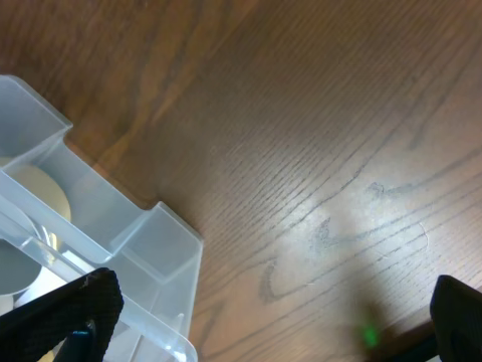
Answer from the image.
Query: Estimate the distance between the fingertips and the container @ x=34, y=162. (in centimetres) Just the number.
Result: 30.1
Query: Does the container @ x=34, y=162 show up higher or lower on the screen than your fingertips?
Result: higher
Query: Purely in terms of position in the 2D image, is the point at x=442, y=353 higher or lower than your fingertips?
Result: lower
